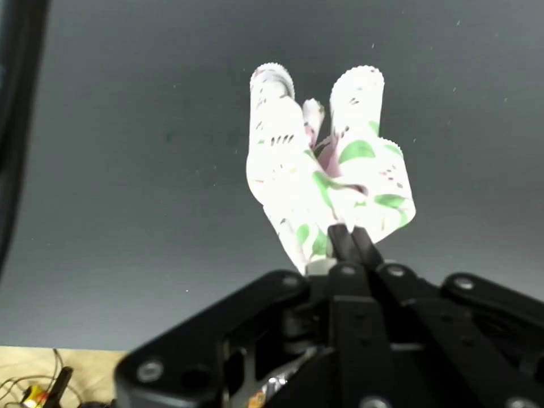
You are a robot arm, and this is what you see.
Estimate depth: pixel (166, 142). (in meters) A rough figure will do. Around 0.41 m.
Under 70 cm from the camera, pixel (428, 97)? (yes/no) yes
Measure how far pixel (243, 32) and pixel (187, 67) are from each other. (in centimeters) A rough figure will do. Looks like 6 cm.
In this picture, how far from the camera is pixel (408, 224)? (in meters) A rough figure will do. The camera is 0.46 m from pixel (408, 224).
